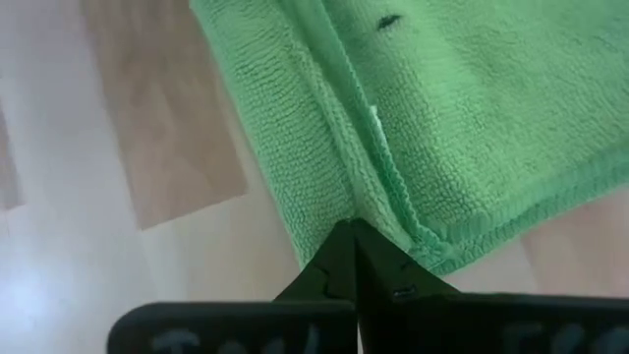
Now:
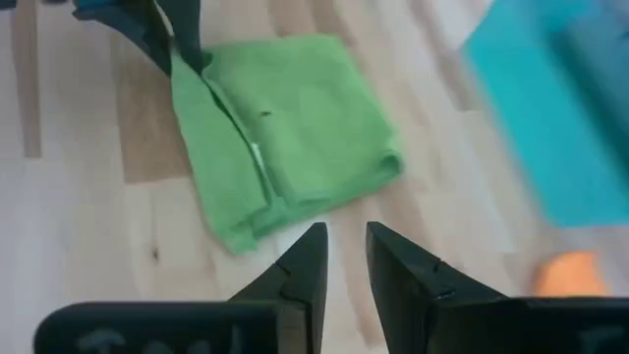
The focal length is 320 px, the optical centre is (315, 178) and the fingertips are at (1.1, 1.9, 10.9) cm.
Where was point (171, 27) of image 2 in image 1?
out of view
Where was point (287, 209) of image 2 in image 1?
[450, 248]
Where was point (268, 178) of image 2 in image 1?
[404, 181]
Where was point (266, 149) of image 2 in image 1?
[396, 109]
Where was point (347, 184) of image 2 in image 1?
[585, 167]
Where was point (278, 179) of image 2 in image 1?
[427, 179]
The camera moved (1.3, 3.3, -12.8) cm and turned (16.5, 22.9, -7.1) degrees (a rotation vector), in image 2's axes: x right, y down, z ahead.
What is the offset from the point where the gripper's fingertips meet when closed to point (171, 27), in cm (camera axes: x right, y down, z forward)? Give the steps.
Match in image 1: out of view, so can't triangulate
Depth by eye ≈ 21.5 cm
Right of the camera ≈ -9.8 cm
Down from the camera ≈ -10.3 cm
Offset = (right, down, depth) - fingertips = (-9.8, -10.3, 21.5) - (1.1, 1.9, 10.9) = (-10.9, -12.2, 10.6) cm
Between the fingers? no
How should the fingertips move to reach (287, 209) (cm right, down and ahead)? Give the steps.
Match in image 1: (450, 248)
Lens distortion: small
Without the rotation = (450, 248) rotated by (-16.5, -22.9, 7.1) degrees = (306, 354)
Disparity in y = 354 - 209 = 145 px
Pixels from centre = 354 - 178 = 176 px
Depth = (focal length × move down - pixels from centre × move ahead) / disparity = (320 × 3.3 - 176 × (-12.8)) / 145 = (1056 - (-2252.8)) / 145 = 3308.8 / 145 = 22.8 cm
Right of the camera = (x - centre x) × depth / focal length = (287 - 315) × 22.8 / 320 = -2.0 cm
Down from the camera = (y - centre y) × depth / focal length = (209 - 178) × 22.8 / 320 = 2.2 cm
Offset = (right, down, depth) - fingertips = (-2.0, 2.2, 22.8) - (1.1, 1.9, 10.9) = (-3.1, 0.3, 11.9) cm
Between the fingers? no
